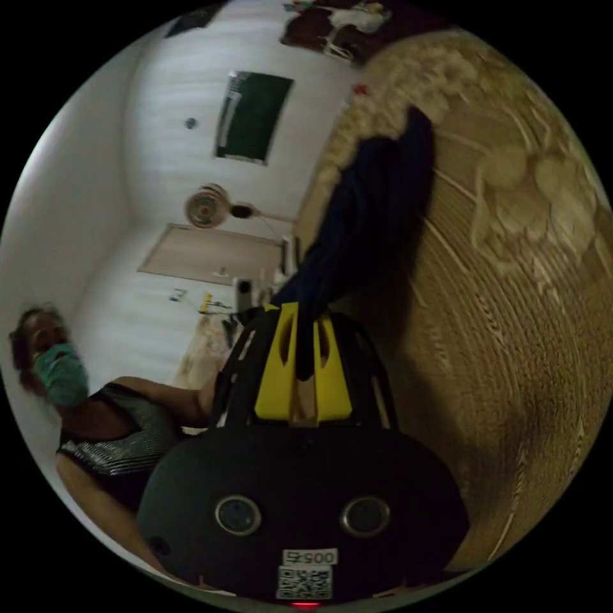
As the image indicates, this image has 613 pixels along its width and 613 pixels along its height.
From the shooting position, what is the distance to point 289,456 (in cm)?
4.2

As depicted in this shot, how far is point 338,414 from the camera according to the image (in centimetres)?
6.0

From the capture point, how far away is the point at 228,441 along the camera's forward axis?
0.044 meters

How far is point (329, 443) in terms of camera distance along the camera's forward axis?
0.148ft

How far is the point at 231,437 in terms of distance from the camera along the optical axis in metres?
0.045

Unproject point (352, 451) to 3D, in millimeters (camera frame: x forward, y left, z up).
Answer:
(43, -13, -41)

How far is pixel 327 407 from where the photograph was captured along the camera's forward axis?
6.2cm

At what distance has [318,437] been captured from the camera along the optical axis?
0.154 ft

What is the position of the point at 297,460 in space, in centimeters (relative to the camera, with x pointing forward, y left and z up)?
(4.1, 0.3, -4.2)

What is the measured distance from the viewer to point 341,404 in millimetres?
63
